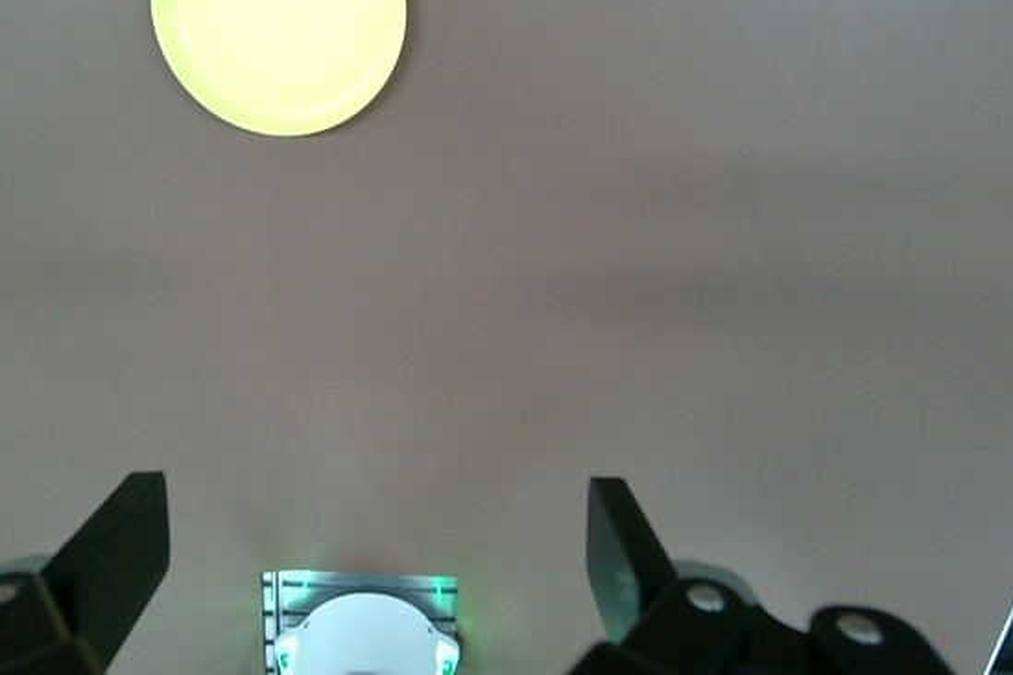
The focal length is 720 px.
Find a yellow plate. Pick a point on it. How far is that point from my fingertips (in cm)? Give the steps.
Where the fingertips would meet: at (385, 495), depth ≈ 16.4 cm
Yellow plate: at (277, 2), depth ≈ 53.1 cm
Ahead = object depth - fingertip depth = 53.1 - 16.4 = 36.7 cm
Right of the fingertips ≈ -10.5 cm
Down from the fingertips ≈ -23.3 cm
Distance = sqrt(ahead^2 + right^2 + down^2) = sqrt(36.7^2 + (-10.5)^2 + (-23.3)^2) = 44.7 cm
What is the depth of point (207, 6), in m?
0.530
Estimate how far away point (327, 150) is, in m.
0.571
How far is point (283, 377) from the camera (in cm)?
63.7
